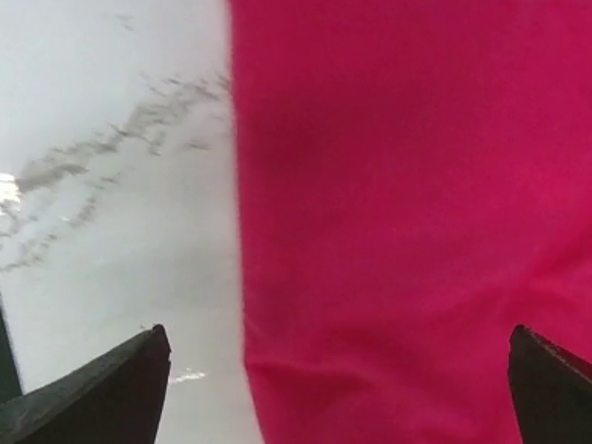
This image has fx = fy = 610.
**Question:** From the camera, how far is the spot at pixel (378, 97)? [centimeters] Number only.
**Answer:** 17.3

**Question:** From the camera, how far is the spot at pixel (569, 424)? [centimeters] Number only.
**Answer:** 10.3

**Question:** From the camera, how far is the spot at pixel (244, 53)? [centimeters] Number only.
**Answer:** 16.5

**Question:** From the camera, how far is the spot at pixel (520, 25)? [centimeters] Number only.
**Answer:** 17.8

